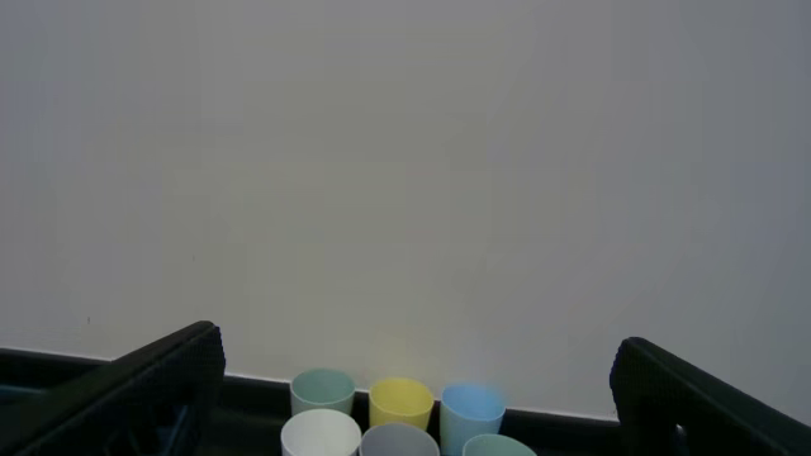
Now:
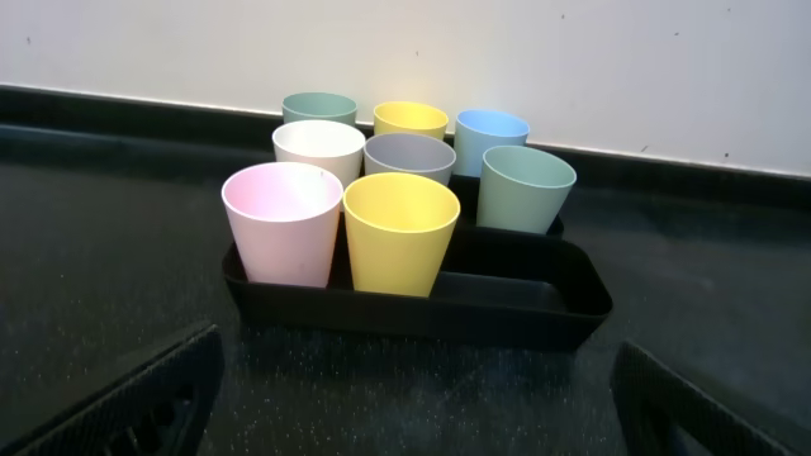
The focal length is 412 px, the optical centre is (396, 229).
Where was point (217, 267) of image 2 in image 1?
out of view
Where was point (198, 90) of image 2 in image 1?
hidden
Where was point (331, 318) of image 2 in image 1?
out of view
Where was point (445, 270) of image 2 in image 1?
out of view
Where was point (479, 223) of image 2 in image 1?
out of view
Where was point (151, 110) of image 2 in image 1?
hidden
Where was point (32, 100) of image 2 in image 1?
[71, 369]
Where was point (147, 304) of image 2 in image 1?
out of view
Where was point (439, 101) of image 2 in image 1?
[425, 375]
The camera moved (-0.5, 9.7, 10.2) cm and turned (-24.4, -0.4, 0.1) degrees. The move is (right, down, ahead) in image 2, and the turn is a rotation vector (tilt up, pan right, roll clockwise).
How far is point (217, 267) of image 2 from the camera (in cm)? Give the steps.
In image 1: out of view, so can't triangulate
Depth ≈ 32.7 cm
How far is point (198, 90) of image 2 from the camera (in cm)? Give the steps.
In image 1: hidden, so can't triangulate
Depth ≈ 47.3 cm
